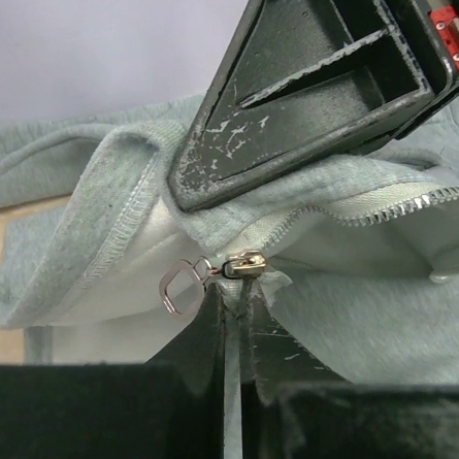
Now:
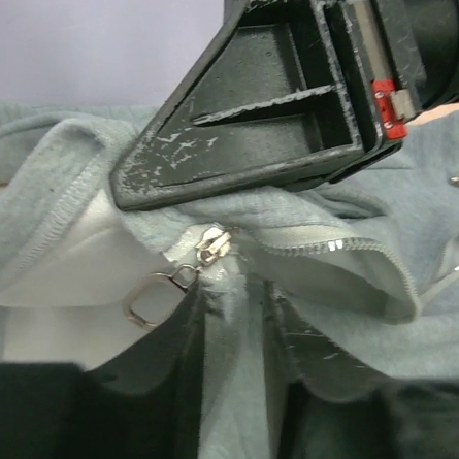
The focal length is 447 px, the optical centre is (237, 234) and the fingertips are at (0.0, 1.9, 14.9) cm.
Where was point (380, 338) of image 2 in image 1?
[419, 302]
